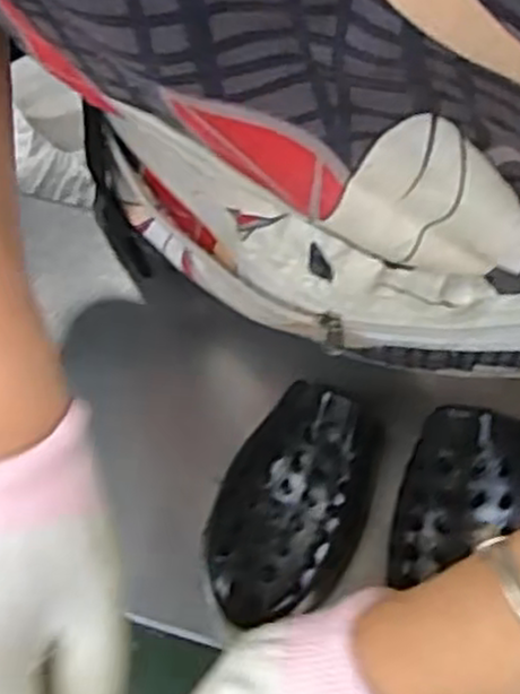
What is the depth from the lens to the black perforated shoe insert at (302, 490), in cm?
43.0
